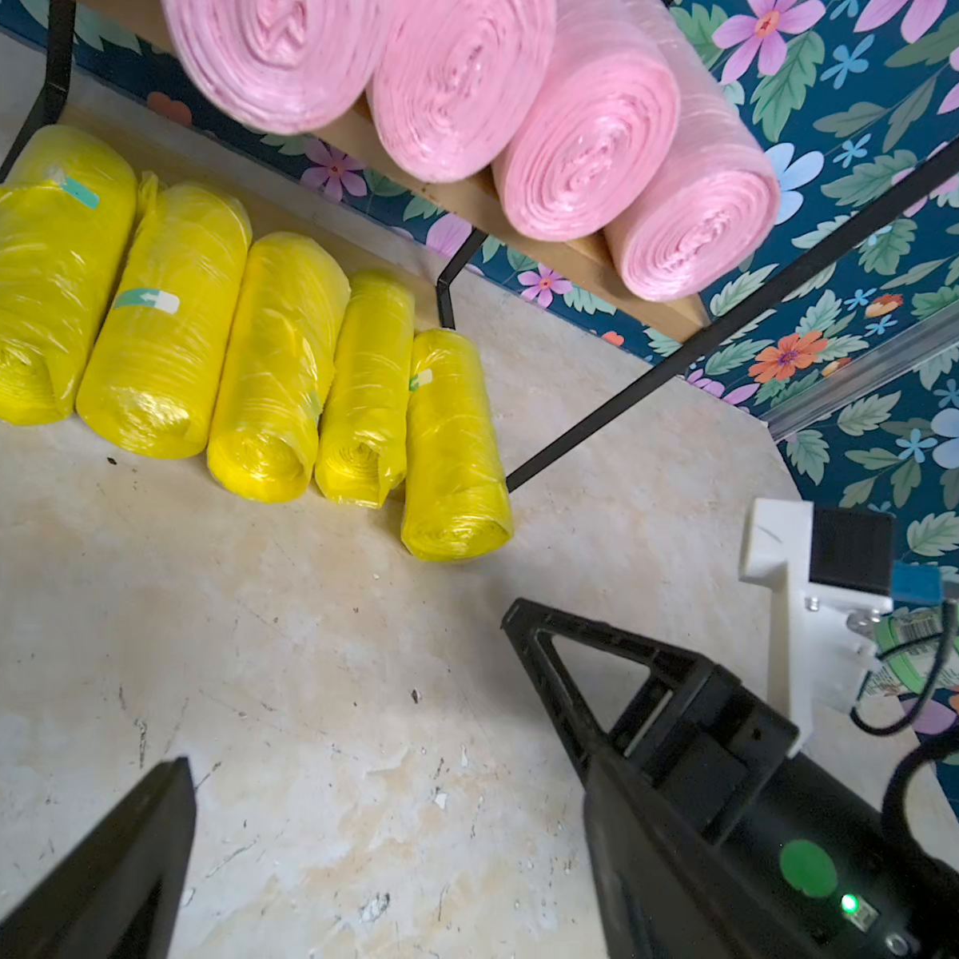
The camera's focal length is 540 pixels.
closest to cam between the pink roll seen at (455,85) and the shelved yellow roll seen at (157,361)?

The pink roll is closest.

